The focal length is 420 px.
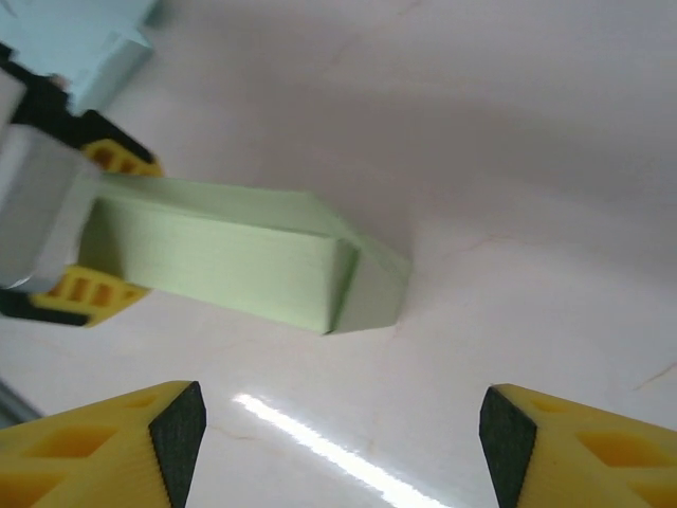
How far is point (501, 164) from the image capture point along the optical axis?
0.791 ft

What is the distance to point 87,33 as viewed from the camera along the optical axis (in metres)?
0.395

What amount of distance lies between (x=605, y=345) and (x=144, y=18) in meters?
0.434

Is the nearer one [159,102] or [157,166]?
[157,166]

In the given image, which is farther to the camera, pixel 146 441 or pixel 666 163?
pixel 666 163

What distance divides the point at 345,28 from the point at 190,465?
291mm

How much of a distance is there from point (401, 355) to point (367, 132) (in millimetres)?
144

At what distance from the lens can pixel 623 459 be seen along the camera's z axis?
69 millimetres

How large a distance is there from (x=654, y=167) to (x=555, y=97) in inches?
2.49

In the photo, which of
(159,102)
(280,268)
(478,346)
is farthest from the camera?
(159,102)

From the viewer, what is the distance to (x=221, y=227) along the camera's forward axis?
16.4cm

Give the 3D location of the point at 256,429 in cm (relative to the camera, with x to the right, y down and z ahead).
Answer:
(-5.4, 11.7, 27.7)

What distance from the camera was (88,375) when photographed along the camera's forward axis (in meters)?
0.340

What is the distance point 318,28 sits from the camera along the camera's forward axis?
300 millimetres

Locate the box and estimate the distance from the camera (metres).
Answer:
(222, 255), 0.167 metres

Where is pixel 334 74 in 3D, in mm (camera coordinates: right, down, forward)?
(-1, -126, 290)

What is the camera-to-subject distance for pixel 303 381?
26.9cm

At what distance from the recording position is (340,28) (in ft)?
0.963
